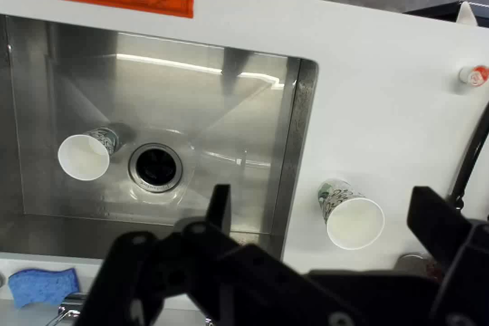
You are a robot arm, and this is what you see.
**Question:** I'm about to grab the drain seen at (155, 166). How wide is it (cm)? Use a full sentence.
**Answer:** To fit around the drain seen at (155, 166), the fingers should spread 11.4cm.

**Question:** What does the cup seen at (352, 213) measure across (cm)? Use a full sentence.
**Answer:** Side to side, the width of the cup seen at (352, 213) is about 11.5cm.

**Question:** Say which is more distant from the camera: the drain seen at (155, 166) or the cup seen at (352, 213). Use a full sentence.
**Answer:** Depth comparison of the drain seen at (155, 166) and the cup seen at (352, 213): the farther is the drain.

